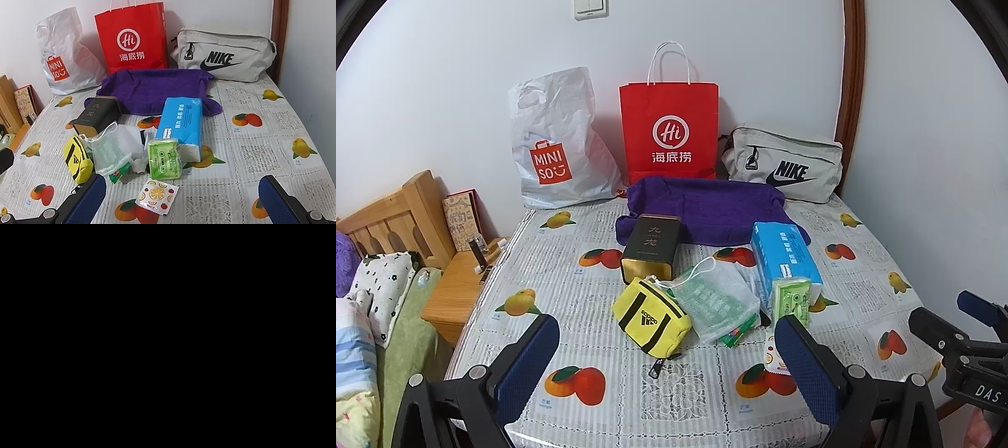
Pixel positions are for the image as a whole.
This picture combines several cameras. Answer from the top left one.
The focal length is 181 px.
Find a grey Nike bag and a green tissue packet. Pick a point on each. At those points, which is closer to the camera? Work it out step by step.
Grey Nike bag: pixel (222, 54), depth ≈ 56.6 cm
Green tissue packet: pixel (164, 159), depth ≈ 31.6 cm
Comparison: 31.6 < 56.6
Answer: green tissue packet
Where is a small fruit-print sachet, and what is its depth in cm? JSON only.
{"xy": [156, 196], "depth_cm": 30.9}
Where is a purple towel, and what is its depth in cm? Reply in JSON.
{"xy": [155, 92], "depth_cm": 57.0}
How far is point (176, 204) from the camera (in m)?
0.298
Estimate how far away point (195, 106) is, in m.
0.413
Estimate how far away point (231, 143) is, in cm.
40.0
